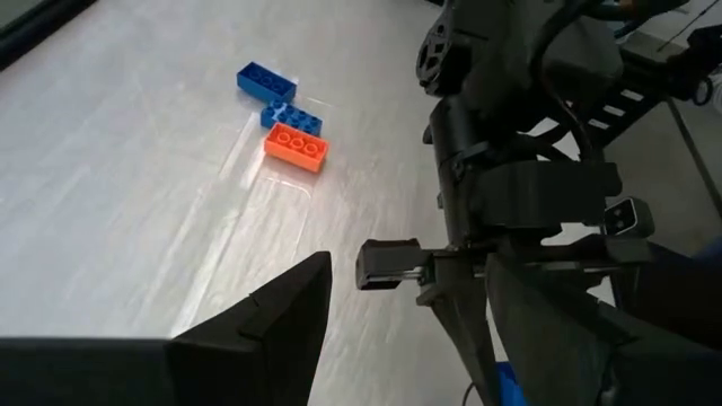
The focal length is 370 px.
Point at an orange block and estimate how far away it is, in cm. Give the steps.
Position in the image: (291, 146)
Endpoints: (268, 135), (324, 158)
Span in the image = sqrt((324 - 268)^2 + (158 - 135)^2) = 61 px
Physical span: about 6.6 cm
Depth = focal length * physical span / span in the image = 370 * 6.6 / 61 = 40.0 cm
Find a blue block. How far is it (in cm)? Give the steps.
Position in the image: (264, 85)
Endpoints: (239, 72), (292, 99)
Span in the image = sqrt((292 - 239)^2 + (99 - 72)^2) = 59 px
Physical span: about 7.2 cm
Depth = focal length * physical span / span in the image = 370 * 7.2 / 59 = 45.2 cm
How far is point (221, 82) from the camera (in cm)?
45.3
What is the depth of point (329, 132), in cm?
45.5
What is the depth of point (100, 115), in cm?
38.5
